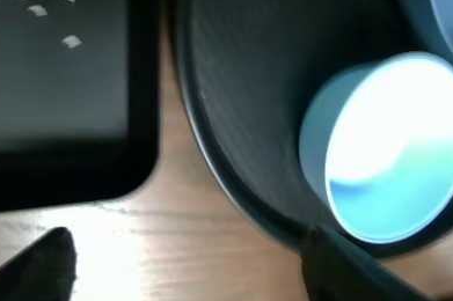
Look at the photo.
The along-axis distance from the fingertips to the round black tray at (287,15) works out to 175mm.
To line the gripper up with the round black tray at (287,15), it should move 64mm to the right and 22mm up.
